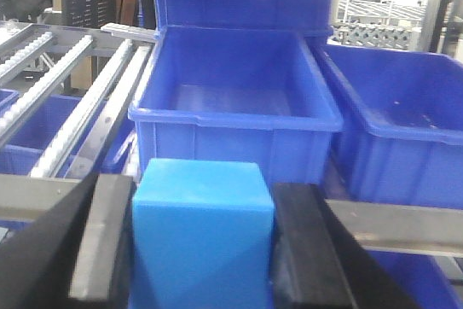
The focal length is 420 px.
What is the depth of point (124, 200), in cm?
10.2
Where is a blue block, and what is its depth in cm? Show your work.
Pixel: (202, 259)
Edge pixels: (134, 249), (270, 249)
Apparent size = 270 − 134 = 136 px
Real size ≈ 3.3 cm
Depth = focal length × real size ÷ apparent size = 420 × 3.3 ÷ 136 = 10.2 cm
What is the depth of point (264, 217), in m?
0.100
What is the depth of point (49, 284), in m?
0.074
